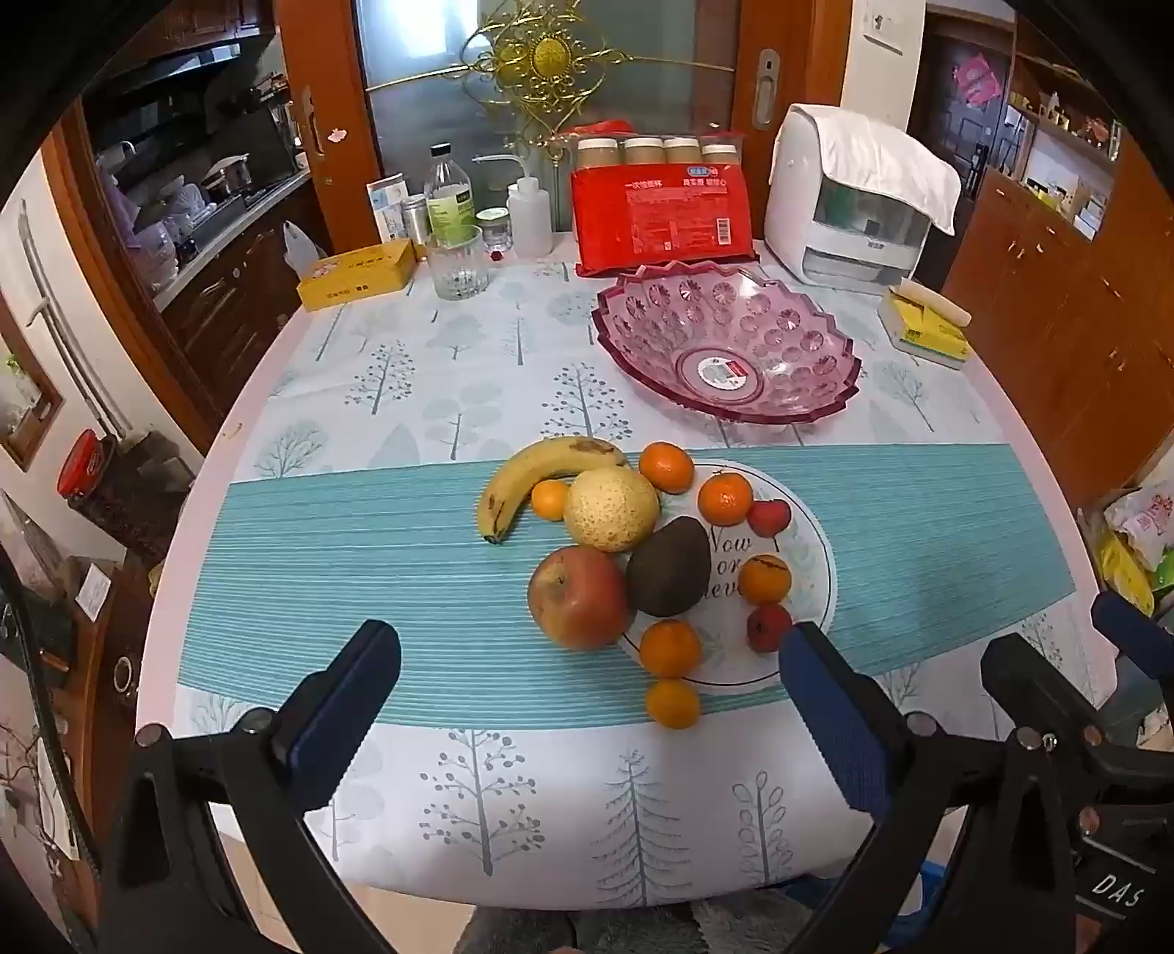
Prompt: Before I do anything, I need to know how wide the red apple seen at (577,597) is. Use cm.
Response: 6.1 centimeters

Prompt: Depth to the banana seen at (556,455), please. Use cm.
Response: 36.6 centimeters

Prompt: What depth does the camera see the red apple seen at (577,597) at, in cm?
Response: 27.2 centimeters

